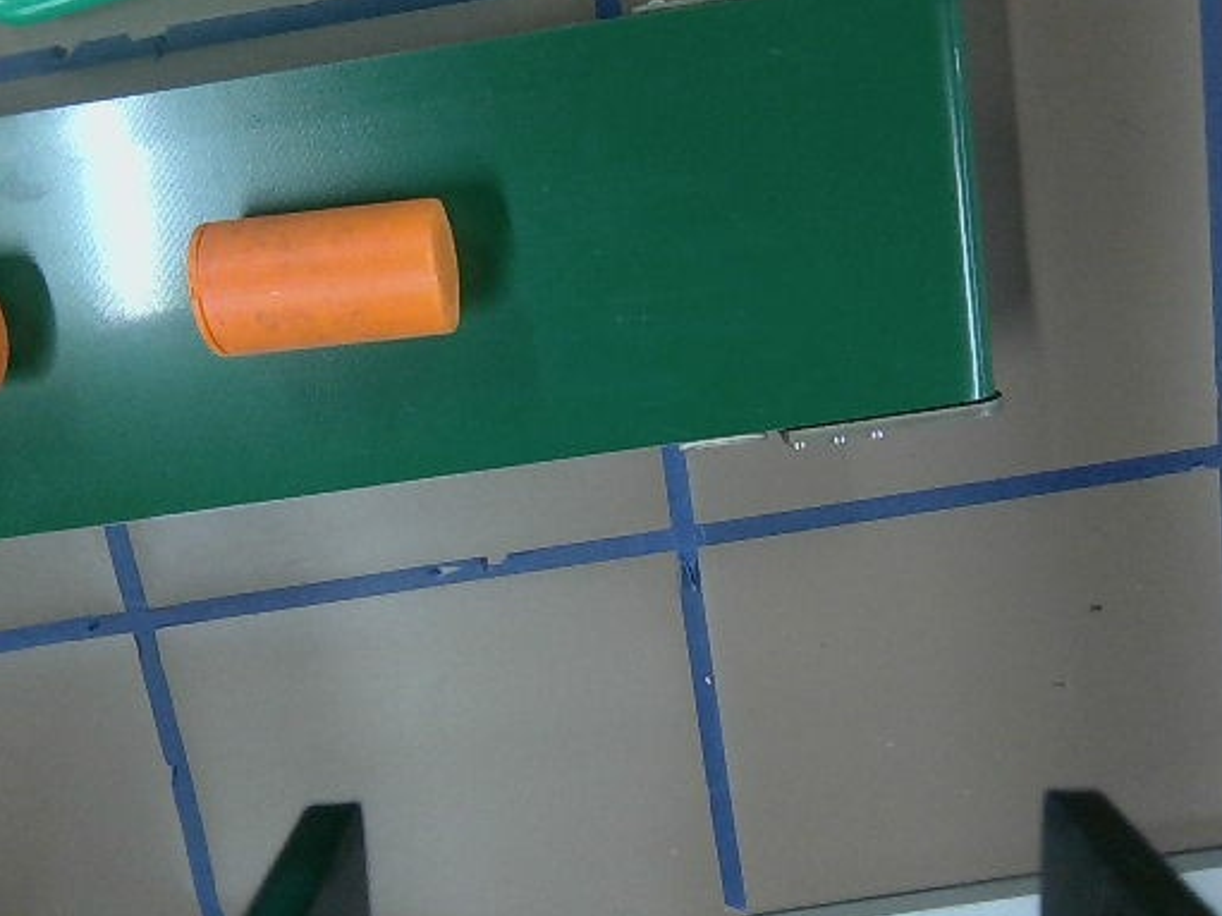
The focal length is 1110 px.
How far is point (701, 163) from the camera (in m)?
0.382
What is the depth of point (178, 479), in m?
0.407
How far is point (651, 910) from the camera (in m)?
0.526
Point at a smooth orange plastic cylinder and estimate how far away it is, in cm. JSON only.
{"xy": [352, 276], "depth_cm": 36.1}
